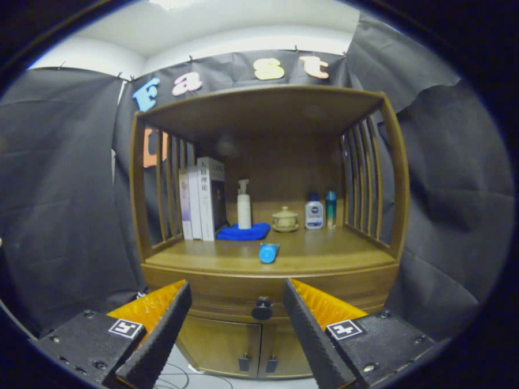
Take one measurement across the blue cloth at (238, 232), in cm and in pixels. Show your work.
Actual size ≈ 15.3 cm
Opposite edges: (216, 234), (269, 230)
Apparent size = sqrt((269 - 216)^2 + (234 - 230)^2) = 53 px
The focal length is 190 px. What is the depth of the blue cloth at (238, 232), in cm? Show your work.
Distance = focal length * actual size / apparent size = 190 * 15.3 / 53 = 54.8 cm
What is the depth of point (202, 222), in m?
0.52
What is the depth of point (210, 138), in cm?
58.1
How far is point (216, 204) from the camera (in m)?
0.56
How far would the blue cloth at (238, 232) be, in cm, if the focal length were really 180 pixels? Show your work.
Distance = focal length * actual size / apparent size = 180 * 15.3 / 53 = 52.0 cm
